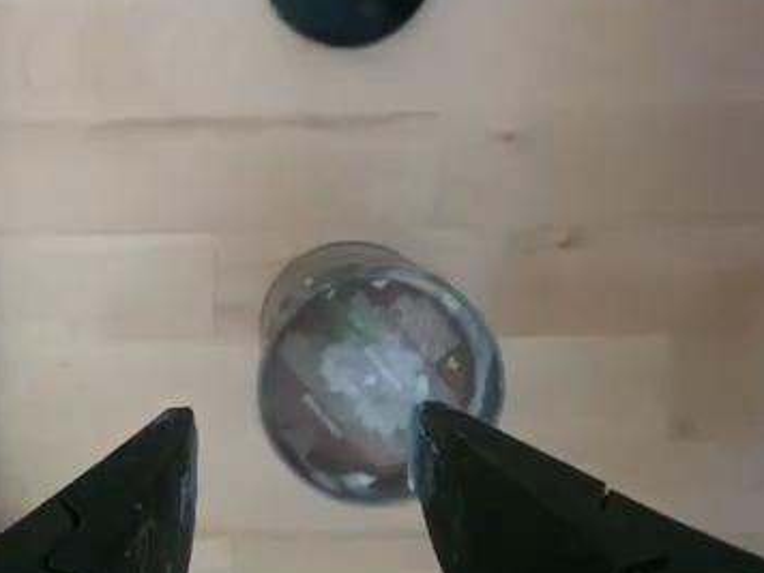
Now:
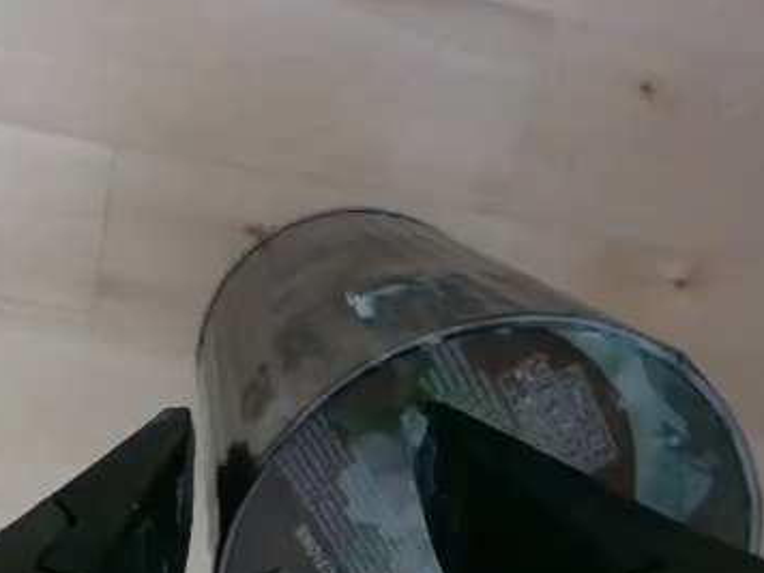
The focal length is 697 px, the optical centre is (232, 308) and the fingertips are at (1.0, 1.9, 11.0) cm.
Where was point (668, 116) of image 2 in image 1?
[527, 152]
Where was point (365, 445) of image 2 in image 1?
[329, 351]
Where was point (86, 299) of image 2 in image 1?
[209, 318]
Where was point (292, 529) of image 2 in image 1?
[302, 396]
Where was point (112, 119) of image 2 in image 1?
[208, 219]
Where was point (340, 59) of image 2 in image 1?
[328, 161]
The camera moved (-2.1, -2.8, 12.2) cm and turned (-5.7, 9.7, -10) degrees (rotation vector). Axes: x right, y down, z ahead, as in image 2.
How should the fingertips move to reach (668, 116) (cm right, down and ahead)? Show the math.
Match in image 1: (527, 152)
Lens distortion: small
Without the rotation = (527, 152) rotated by (5.7, -9.7, 10) degrees = (429, 131)
Parallax in x = 429 − 668 = -239 px
Pixels from centre = 429 − 232 = 197 px
Depth = (focal length × move right − pixels from centre × move ahead) ÷ parallax = (697 × (-2.1) − 197 × 12.2) ÷ (-239) = (-1463.7 − 2403.4) ÷ (-239) = -3867.1 ÷ (-239) = 16.2 cm
Right of the camera ≈ 10.3 cm
Down from the camera ≈ -4.5 cm
Offset = (right, down, depth) − fingertips = (10.3, -4.5, 16.2) − (1.0, 1.9, 11.0) = (9.3, -6.4, 5.2) cm
Is that point where the fingertips would close? no
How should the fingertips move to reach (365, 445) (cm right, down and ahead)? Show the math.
Match in image 1: (329, 351)
Lens distortion: small
Without the rotation = (329, 351) rotated by (5.7, -9.7, 10) degrees = (208, 287)
Parallax in y = 287 − 445 = -158 px
Pixels from centre = 287 − 308 = -21 px
Depth = (focal length × move down − pixels from centre × move ahead) ÷ parallax = (697 × (-2.8) − (-21) × 12.2) ÷ (-158) = (-1951.6 − (-256.2)) ÷ (-158) = -1695.4 ÷ (-158) = 10.7 cm
Right of the camera = (x − centre x) × depth ÷ focal length = (365 − 232) × 10.7 ÷ 697 = 2.0 cm
Down from the camera = (y − centre y) × depth ÷ focal length = (445 − 308) × 10.7 ÷ 697 = 2.1 cm
Offset = (right, down, depth) − fingertips = (2.0, 2.1, 10.7) − (1.0, 1.9, 11.0) = (1.0, 0.2, -0.3) cm
Is that point where the fingertips would close? yes
